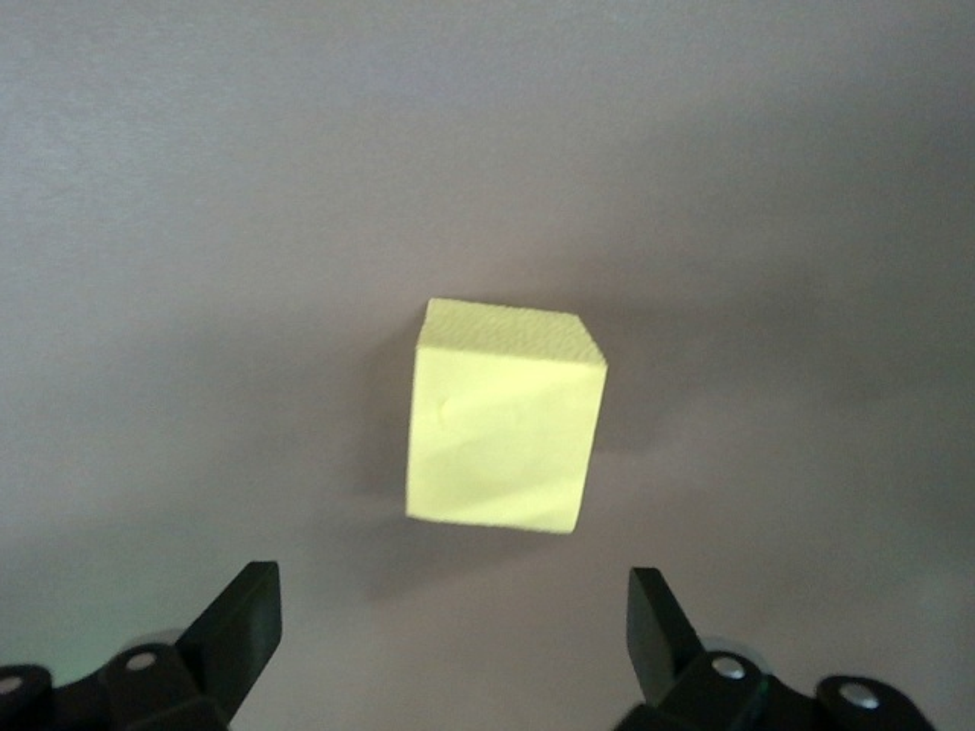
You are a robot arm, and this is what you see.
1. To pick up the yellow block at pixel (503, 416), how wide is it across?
About 5.9 cm.
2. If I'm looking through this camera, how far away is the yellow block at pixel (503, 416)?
About 18.6 cm.
